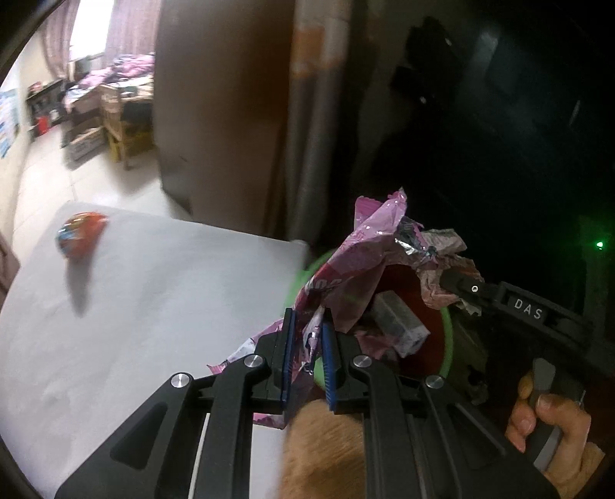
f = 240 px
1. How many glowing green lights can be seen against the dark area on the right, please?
There is one glowing green light.
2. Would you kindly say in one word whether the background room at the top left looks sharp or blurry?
Blurry.
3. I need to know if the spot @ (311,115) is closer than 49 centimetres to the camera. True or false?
True
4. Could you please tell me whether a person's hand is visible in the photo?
Yes, part of a hand is visible at the right side of the photo.
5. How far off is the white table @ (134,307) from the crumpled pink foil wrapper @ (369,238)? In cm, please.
Approx. 30.1 centimetres
